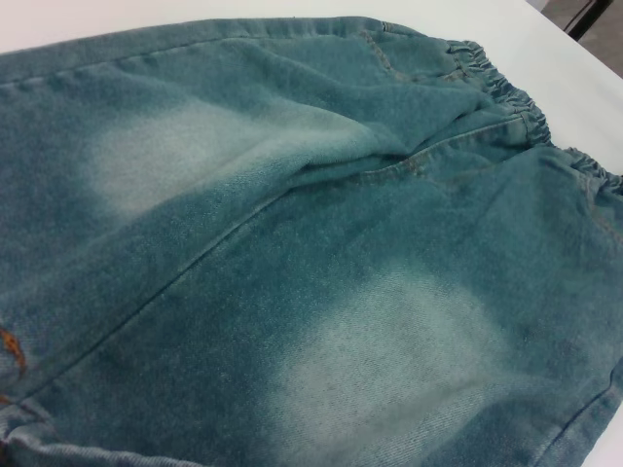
(1) The leg fabric located at (293,293) is how far from the camera?
A. 29cm
B. 15cm
Solution: A
(2) the depth at the spot at (499,156)?
A. 46cm
B. 85cm
Solution: A
(3) Which is farther out, the spot at (310,55) or the spot at (321,258)?
A. the spot at (310,55)
B. the spot at (321,258)
Solution: A
(4) What's the 3D distance the spot at (136,414) to the leg fabric located at (293,293)?
A. 5cm
B. 19cm
C. 37cm
D. 10cm
Solution: D
(5) Out of the spot at (206,341) and the spot at (524,209), which one is the farther away?
A. the spot at (206,341)
B. the spot at (524,209)
Solution: B
